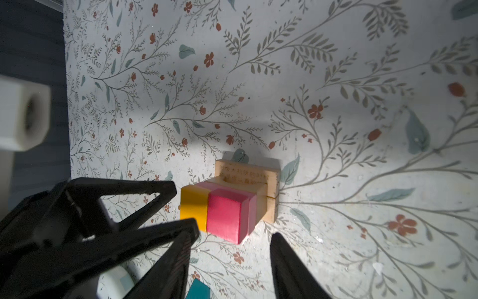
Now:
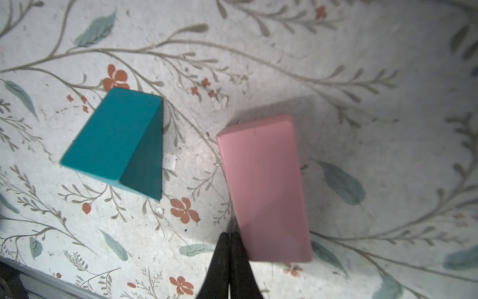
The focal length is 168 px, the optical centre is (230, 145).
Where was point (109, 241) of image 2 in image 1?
out of view
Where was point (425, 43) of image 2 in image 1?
out of view
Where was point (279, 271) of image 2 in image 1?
out of view
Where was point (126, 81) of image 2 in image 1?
[199, 278]
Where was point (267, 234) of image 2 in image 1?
out of view
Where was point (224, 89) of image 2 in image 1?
[228, 294]
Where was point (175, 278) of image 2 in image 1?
out of view
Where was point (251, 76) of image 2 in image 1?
[236, 294]
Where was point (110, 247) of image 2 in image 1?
out of view
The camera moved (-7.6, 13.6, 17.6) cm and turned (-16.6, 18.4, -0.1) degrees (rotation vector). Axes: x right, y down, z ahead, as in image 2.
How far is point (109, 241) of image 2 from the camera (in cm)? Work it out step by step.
Match in image 1: out of view, so can't triangulate
Depth by eye ≈ 12.6 cm
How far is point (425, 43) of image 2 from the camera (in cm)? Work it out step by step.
Match in image 1: out of view, so can't triangulate
Depth by eye ≈ 5.5 cm
